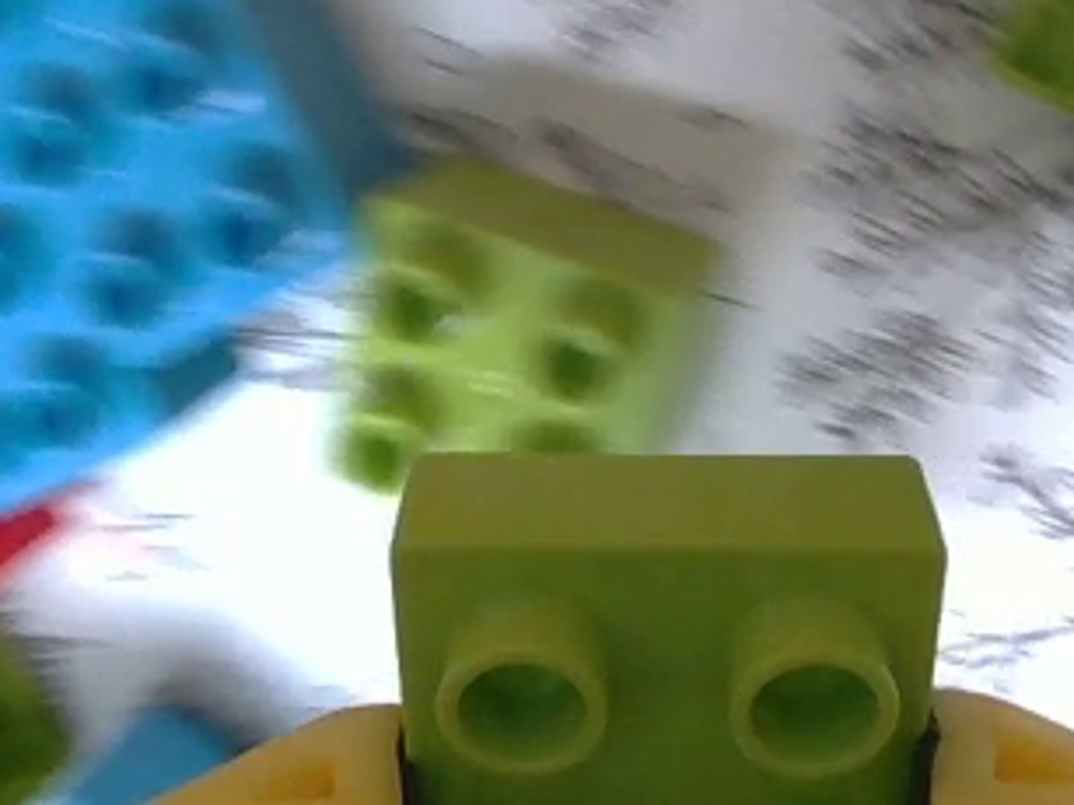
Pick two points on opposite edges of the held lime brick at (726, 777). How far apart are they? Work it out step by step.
Real size ≈ 3.0 cm
Endpoints: (411, 777), (918, 777)
Size in pixels = 918 − 411 = 507 px
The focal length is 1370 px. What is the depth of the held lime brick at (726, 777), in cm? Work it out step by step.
Distance from the camera = focal length × real size ÷ size in pixels = 1370 × 3.0 ÷ 507 = 8.1 cm
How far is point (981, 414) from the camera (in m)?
0.14
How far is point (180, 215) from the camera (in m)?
0.14
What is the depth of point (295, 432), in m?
0.16
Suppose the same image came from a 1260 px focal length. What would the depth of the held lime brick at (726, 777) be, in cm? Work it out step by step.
Distance from the camera = focal length × real size ÷ size in pixels = 1260 × 3.0 ÷ 507 = 7.5 cm
